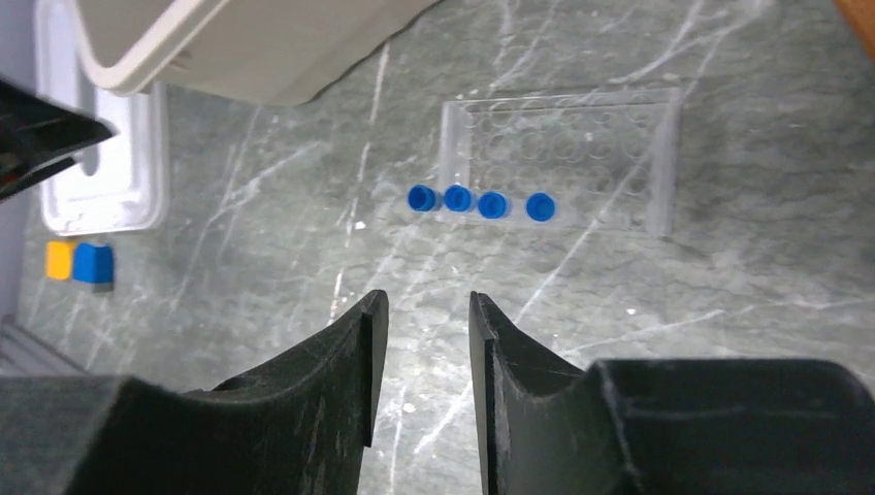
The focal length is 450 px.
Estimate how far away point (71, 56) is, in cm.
49.0
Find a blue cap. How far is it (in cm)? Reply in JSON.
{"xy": [539, 205], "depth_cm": 20.3}
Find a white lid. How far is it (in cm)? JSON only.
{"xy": [114, 200], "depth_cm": 46.3}
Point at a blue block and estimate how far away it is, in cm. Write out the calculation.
Pixel: (92, 257)
Edge pixels: (73, 263), (114, 263)
Size in pixels = 114 - 73 = 41 px
Physical size: about 4.2 cm
Distance from the camera = focal length * physical size / size in pixels = 450 * 4.2 / 41 = 46.1 cm
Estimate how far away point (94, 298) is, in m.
0.508
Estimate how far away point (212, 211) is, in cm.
42.0
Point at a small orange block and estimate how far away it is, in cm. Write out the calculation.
Pixel: (59, 248)
Edge pixels: (59, 280), (62, 241)
Size in pixels = sqrt((62 - 59)^2 + (280 - 241)^2) = 39 px
Physical size: about 4.4 cm
Distance from the camera = focal length * physical size / size in pixels = 450 * 4.4 / 39 = 50.8 cm
